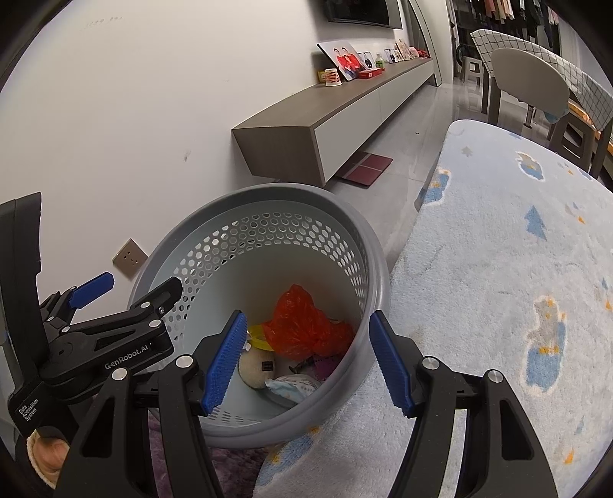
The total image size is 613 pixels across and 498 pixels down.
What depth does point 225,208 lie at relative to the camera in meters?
0.273

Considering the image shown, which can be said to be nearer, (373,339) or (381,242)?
(373,339)

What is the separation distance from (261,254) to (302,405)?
240 millimetres

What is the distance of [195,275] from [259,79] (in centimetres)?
77.5

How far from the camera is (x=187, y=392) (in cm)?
6.0

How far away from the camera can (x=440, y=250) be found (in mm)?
182

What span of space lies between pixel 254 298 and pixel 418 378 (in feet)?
1.083

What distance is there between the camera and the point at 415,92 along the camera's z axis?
5.917 ft

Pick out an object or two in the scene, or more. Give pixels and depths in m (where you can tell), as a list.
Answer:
- orange bag [302, 326]: 0.333 m
- pale blue rug [498, 287]: 0.148 m
- chair [528, 80]

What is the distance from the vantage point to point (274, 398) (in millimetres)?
348

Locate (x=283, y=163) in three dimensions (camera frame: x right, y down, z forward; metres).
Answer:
(-0.078, -0.307, 0.695)

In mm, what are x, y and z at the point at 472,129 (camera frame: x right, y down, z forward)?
(307, -246, 306)

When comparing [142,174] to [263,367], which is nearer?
[263,367]

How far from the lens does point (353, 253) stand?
0.692 feet

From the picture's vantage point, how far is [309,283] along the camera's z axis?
13.20 inches

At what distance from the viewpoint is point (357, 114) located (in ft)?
2.303

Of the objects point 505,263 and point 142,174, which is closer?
point 505,263

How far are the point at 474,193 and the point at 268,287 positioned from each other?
0.322 metres
